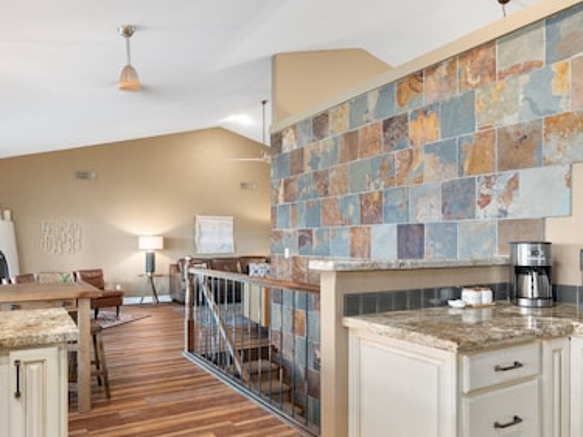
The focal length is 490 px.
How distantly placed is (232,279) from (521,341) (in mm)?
2571

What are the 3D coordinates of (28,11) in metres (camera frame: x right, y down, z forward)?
(-1.76, -1.38, 3.24)

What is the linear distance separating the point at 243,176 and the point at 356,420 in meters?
9.42

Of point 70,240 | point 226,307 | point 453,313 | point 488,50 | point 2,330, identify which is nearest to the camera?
point 2,330

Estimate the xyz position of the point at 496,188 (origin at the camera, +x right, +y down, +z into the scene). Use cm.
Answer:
(124, -17, 304)

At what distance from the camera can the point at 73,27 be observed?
361 cm

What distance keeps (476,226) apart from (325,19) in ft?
8.88

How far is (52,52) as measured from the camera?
4023 mm

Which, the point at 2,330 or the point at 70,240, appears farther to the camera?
the point at 70,240

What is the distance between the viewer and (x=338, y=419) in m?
2.27

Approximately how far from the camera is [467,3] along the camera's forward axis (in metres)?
4.85

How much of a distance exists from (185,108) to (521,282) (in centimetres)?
585

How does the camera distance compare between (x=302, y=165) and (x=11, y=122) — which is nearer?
(x=302, y=165)

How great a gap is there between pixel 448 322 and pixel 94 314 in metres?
6.93

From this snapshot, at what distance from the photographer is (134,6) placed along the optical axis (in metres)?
3.47

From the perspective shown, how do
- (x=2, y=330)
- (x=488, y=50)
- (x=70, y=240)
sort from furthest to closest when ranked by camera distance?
(x=70, y=240) > (x=488, y=50) > (x=2, y=330)

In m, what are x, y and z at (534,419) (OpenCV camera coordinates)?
(0.98, 0.82, 1.99)

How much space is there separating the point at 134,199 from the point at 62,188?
4.54 feet

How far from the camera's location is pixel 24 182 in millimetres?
8853

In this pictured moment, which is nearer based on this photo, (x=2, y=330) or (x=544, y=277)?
(x=2, y=330)

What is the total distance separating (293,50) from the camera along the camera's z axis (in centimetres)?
562

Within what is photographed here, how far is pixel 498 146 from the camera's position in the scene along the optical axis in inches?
119

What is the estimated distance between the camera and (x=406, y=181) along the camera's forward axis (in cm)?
376
